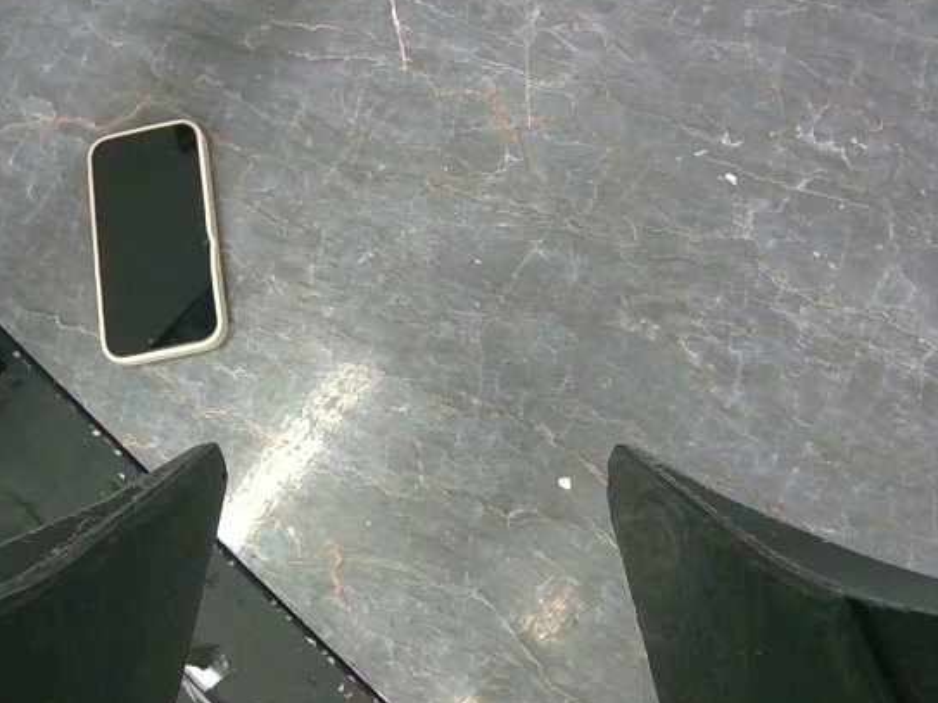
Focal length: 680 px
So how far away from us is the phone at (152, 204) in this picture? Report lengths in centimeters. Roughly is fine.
41
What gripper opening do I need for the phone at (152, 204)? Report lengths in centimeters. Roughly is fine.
8
